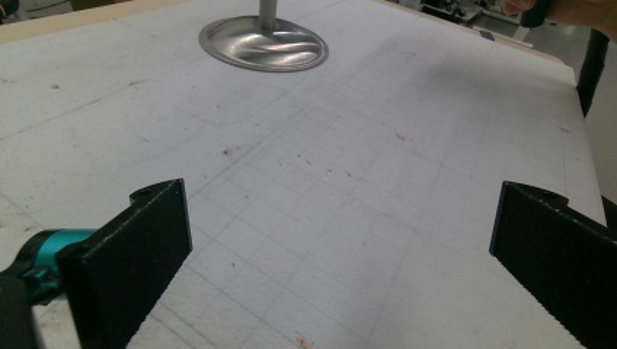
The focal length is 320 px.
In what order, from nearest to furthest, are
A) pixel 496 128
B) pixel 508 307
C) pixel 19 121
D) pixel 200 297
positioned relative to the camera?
pixel 200 297
pixel 508 307
pixel 19 121
pixel 496 128

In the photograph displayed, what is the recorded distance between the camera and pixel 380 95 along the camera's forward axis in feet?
1.082

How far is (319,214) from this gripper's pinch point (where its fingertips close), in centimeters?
8.8

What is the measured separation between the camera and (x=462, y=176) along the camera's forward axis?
25.2 cm

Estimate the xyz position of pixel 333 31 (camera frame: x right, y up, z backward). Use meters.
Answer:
(0.036, 0.205, -0.450)

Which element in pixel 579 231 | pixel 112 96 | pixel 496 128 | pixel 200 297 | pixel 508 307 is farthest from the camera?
pixel 496 128

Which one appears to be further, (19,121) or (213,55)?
(213,55)

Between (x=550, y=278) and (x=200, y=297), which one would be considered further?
(x=200, y=297)

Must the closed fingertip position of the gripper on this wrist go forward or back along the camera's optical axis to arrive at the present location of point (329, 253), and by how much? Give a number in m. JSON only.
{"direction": "forward", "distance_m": 0.066}

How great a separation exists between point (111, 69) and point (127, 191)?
0.518 feet

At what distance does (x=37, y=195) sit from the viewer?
0.576 feet

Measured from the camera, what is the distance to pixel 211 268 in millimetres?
161

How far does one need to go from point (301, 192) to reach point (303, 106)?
0.108 meters

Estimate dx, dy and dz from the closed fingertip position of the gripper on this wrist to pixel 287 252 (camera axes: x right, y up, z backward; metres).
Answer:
(-0.021, -0.036, -0.062)

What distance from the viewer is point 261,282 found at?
160 mm

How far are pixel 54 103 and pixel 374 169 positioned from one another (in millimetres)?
246

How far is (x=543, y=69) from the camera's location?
490 millimetres

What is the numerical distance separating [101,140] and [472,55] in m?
0.497

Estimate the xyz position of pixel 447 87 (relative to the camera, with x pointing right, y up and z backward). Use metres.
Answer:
(0.164, 0.103, -0.373)

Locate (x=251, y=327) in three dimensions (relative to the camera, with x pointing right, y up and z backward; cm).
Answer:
(-2.6, -7.0, -14.3)

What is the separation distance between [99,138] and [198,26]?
0.751ft

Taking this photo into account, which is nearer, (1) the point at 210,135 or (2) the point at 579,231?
(2) the point at 579,231

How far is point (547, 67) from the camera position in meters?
0.498

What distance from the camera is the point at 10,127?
211mm

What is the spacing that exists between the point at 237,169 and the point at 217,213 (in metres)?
0.040

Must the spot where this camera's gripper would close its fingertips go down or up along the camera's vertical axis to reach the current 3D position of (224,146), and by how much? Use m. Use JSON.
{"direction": "up", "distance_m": 0.028}

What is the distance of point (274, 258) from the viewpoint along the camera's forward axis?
171 mm
